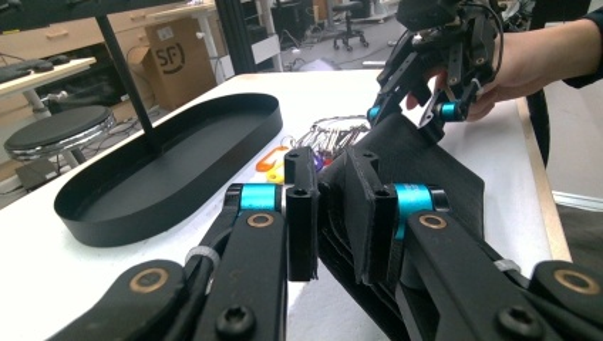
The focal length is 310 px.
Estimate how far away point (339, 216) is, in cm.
11.0
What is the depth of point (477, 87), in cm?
23.1
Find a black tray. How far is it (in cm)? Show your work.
Pixel: (134, 193)
Opposite edges: (71, 231), (277, 108)
Size in pixels = √((277 - 71)² + (231 - 108)²) = 240 px
Real size ≈ 28.0 cm
Distance = focal length × real size / size in pixels = 310 × 28.0 / 240 = 36.2 cm
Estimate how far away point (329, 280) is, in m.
0.204
